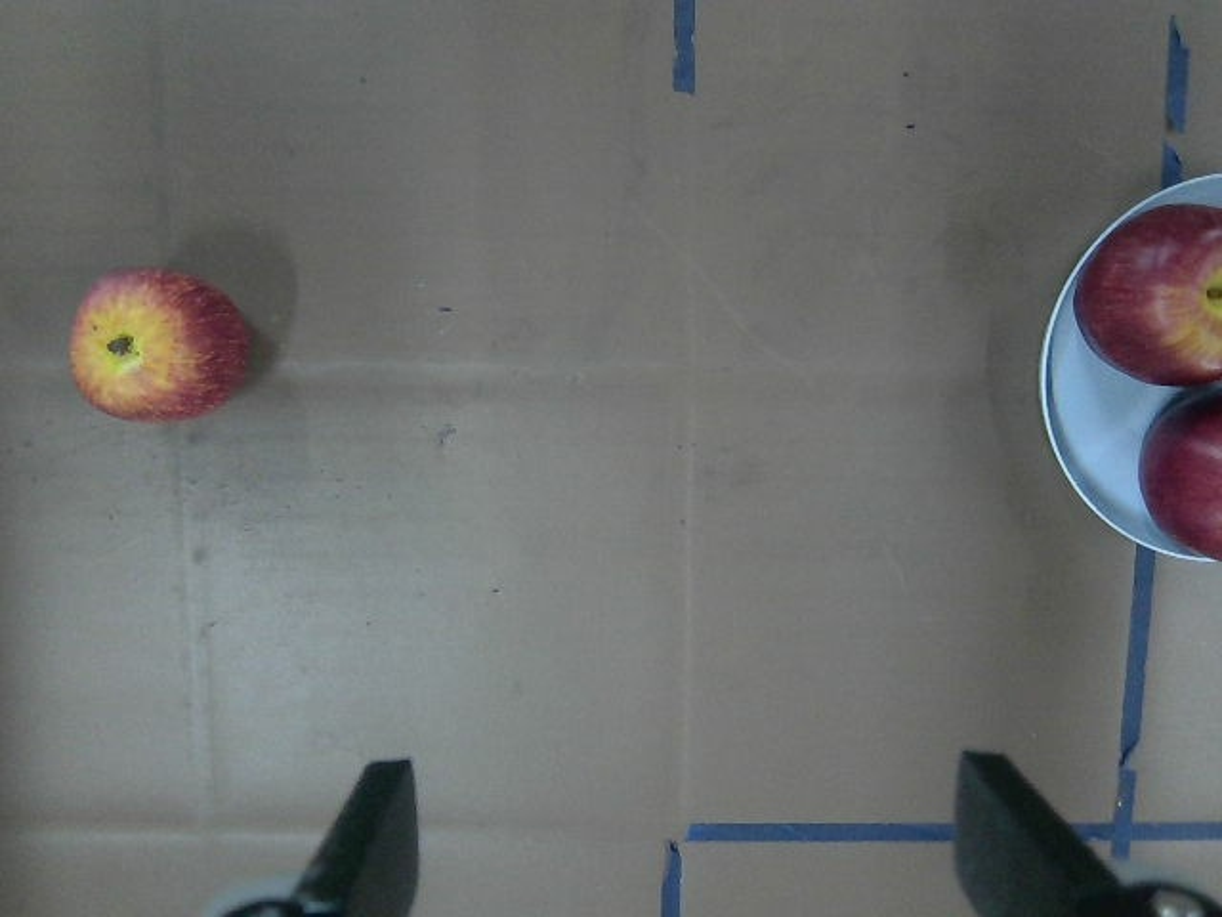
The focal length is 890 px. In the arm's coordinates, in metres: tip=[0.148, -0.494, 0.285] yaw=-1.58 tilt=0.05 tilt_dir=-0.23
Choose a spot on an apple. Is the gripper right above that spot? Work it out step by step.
Apple: pixel (159, 348)
Going straight down, the gripper lands at: (637, 548)
Offset right in the image ≈ -0.199 m
Offset up in the image ≈ 0.097 m
Image right, in the arm's axes = (cos(yaw), sin(yaw)) = (cos(-1.58), sin(-1.58)) = (-0.009, -1.000)
Image up, in the arm's axes = (-sin(yaw), cos(yaw)) = (1.000, -0.009)
Move = offset right * image right + offset up * image up = -0.199 * (-0.009, -1.000) + 0.097 * (1.000, -0.009) = (0.099, 0.198) m
Target = tip + move = (0.148, -0.494) + (0.099, 0.198) = (0.247, -0.296) m
Distance to move = sqrt(0.099^2 + 0.198^2) = 0.221 m
Lined up (within 0.02 m)? 0.221 >= 0.02, so no
